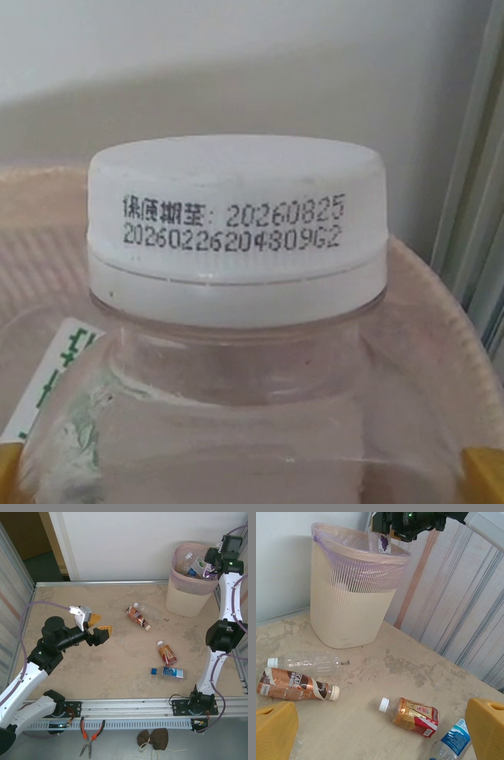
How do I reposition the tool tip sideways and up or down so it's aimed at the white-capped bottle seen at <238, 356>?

0.001m to the left, 0.029m up

